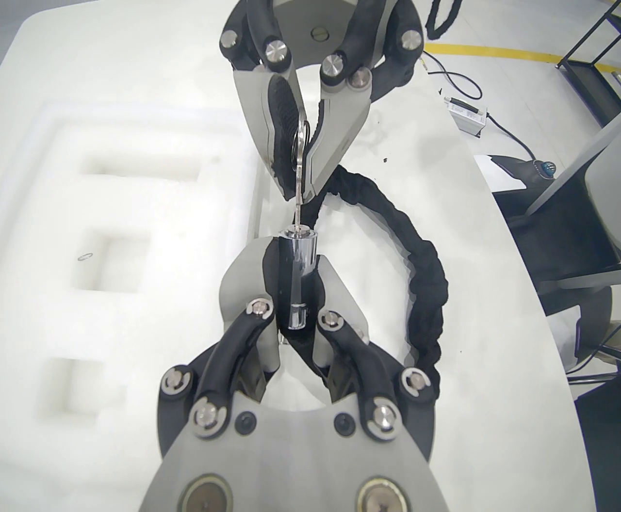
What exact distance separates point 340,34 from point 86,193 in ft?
0.708

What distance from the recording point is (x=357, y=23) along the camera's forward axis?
0.294ft

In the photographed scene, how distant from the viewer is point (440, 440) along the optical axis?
6.97 inches

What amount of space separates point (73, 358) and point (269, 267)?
15.1cm

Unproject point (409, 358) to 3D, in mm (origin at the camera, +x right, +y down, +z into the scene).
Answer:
(97, 83, 195)

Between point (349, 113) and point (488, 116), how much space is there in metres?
1.495

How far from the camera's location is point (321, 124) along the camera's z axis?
105mm

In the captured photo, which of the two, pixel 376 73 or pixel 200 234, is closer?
pixel 376 73

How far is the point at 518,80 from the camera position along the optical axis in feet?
3.945

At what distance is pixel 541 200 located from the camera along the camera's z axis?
0.535 m

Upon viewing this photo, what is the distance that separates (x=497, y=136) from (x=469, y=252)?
4.162 feet

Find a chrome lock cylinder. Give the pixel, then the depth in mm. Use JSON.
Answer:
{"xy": [296, 272], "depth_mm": 117}

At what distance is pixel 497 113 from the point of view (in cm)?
109.3

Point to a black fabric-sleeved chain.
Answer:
(422, 286)

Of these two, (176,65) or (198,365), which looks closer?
(198,365)

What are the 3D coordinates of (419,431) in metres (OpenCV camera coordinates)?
(0.032, 0.045, 0.058)

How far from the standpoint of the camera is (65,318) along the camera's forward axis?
151 millimetres

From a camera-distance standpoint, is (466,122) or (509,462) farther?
(466,122)

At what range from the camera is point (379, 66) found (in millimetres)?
104
